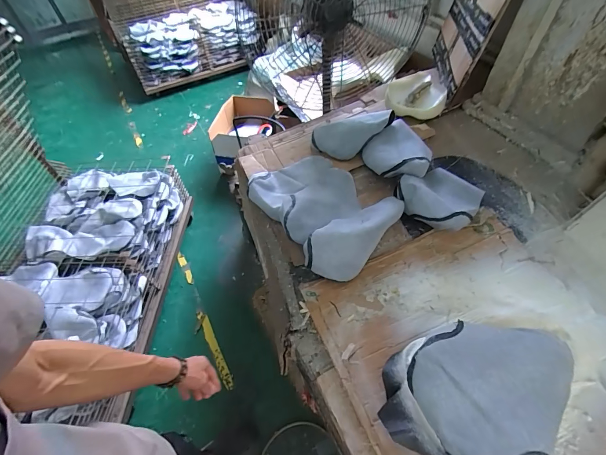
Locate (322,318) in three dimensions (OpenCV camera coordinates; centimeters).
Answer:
(4.3, 20.4, 70.6)

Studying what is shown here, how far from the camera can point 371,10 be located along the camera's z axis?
1073mm

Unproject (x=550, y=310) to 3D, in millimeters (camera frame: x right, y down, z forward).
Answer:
(532, 179, 675)

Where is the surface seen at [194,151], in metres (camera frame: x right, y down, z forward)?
(-0.834, -0.584, 2.418)

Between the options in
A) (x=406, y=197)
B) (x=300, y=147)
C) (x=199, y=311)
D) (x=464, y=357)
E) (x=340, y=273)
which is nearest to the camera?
(x=464, y=357)

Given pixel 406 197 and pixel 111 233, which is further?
pixel 111 233

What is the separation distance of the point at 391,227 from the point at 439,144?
372 mm

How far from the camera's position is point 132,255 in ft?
4.43

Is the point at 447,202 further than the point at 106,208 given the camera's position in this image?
No

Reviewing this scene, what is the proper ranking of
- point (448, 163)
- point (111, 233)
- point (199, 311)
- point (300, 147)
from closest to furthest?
point (448, 163) → point (300, 147) → point (111, 233) → point (199, 311)

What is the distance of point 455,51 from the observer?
1114mm

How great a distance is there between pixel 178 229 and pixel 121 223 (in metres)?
0.37

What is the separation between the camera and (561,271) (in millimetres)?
745

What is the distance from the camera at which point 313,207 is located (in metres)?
0.86

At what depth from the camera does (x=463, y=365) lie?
1.563ft

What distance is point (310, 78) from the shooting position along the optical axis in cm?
130.0

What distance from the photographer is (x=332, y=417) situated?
62.7cm

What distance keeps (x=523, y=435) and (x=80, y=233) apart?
1666mm

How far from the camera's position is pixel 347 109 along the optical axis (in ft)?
3.87

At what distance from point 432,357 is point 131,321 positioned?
121.3cm

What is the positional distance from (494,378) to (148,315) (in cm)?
133.1

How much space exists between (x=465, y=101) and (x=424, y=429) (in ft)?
3.39

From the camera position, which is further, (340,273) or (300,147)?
(300,147)
